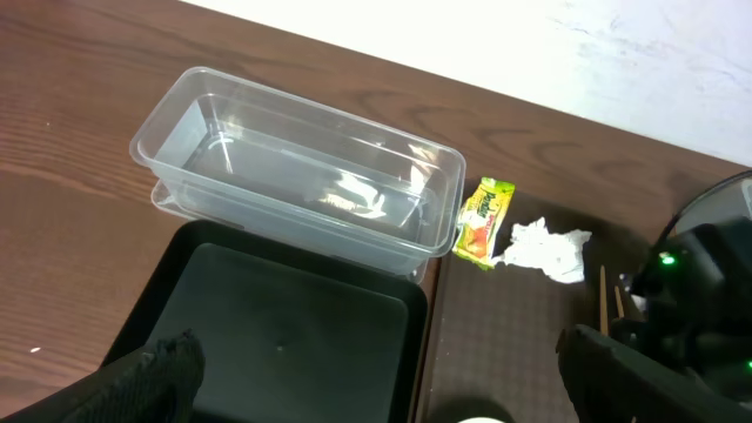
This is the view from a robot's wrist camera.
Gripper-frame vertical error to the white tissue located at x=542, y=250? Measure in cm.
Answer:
Down by 18.3 cm.
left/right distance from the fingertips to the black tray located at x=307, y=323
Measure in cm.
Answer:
Left by 7.5 cm.
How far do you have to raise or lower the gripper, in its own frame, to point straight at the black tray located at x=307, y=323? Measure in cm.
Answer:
Down by 21.0 cm.
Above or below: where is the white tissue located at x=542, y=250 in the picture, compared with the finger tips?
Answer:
Above.
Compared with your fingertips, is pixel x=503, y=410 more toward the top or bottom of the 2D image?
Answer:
Bottom.
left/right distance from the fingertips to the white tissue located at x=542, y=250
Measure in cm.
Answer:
Right by 20.6 cm.
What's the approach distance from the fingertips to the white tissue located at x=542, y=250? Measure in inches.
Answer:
Approximately 13.4 in.
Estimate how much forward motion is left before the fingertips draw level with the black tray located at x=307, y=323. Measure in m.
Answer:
Approximately 0.238 m.
